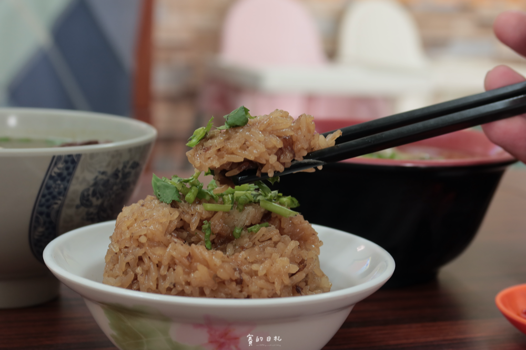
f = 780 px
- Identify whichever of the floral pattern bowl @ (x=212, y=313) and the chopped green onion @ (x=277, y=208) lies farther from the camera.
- Looks like the chopped green onion.
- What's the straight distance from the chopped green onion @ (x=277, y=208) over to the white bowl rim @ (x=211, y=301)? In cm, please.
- About 7 centimeters.
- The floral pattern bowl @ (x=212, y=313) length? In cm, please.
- 11 centimeters.
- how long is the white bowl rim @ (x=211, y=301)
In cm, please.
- It's 11 centimeters long.
